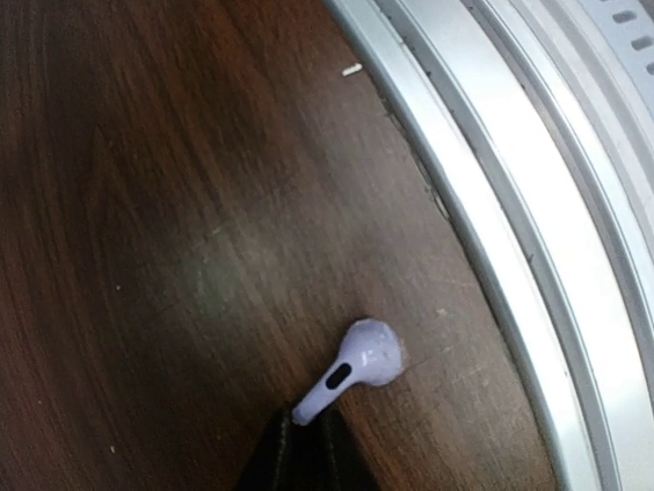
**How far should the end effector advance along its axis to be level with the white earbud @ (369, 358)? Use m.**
0.006 m

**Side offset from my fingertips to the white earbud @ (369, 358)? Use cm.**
right 1.5 cm

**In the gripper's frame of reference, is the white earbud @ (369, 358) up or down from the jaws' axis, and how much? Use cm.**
up 2.0 cm

